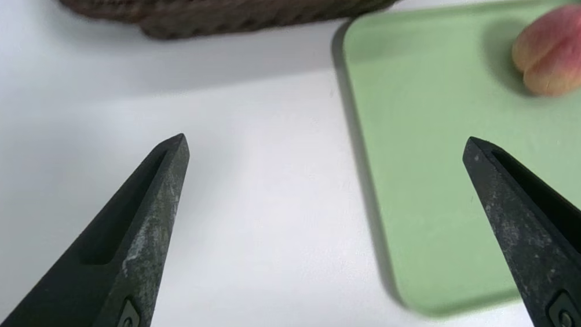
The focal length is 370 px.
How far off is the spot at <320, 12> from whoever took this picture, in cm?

31.7 cm

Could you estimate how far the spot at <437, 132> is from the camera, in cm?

33.3 cm

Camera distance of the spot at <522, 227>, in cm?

9.4 cm

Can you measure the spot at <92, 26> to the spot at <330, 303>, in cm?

31.7 cm

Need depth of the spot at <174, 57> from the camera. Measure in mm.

335 mm

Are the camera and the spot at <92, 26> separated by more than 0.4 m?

no

